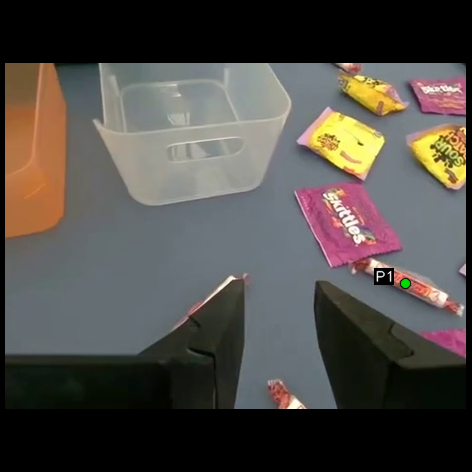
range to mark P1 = 9.5 inches
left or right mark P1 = Right
